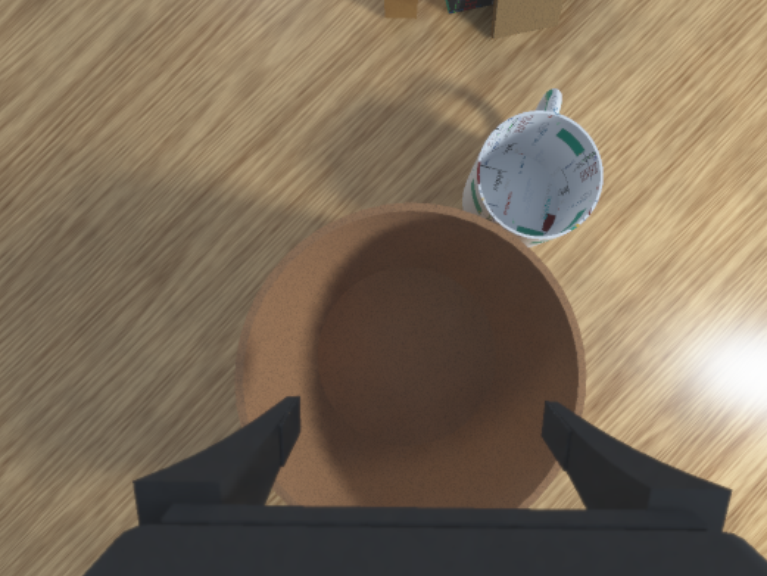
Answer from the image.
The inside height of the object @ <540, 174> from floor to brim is 64mm.
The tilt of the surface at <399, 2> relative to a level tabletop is 89°.
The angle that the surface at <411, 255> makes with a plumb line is 22°.
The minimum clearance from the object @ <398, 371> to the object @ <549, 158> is 16mm.
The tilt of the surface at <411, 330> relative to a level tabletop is 0°.
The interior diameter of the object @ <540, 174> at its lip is 81mm.
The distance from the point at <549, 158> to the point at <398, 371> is 207mm.
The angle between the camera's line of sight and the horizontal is 87°.
